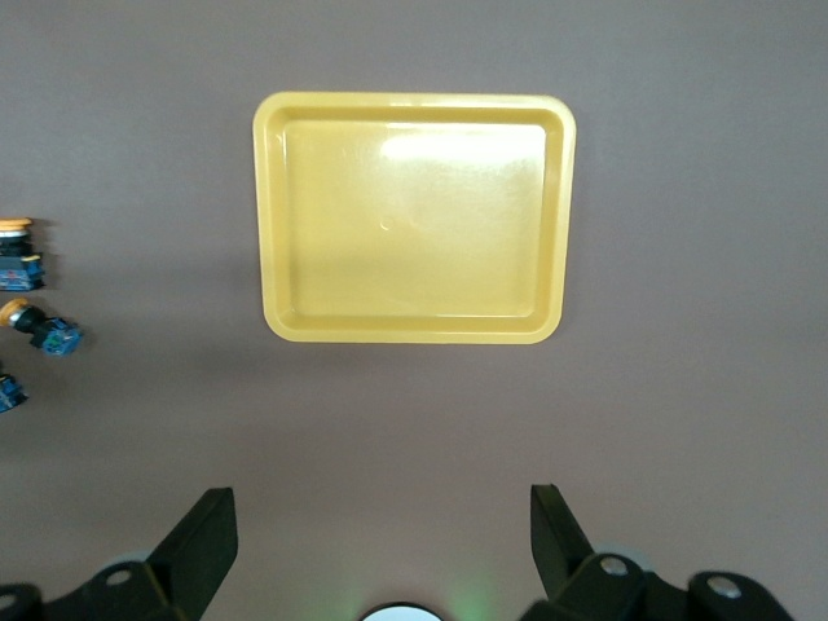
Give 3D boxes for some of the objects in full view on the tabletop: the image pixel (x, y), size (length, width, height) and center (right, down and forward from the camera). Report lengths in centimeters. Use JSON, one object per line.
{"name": "yellow plastic tray", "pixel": [383, 216], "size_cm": [32.8, 26.2, 2.7], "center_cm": [0.0, -9.5, 54.8]}

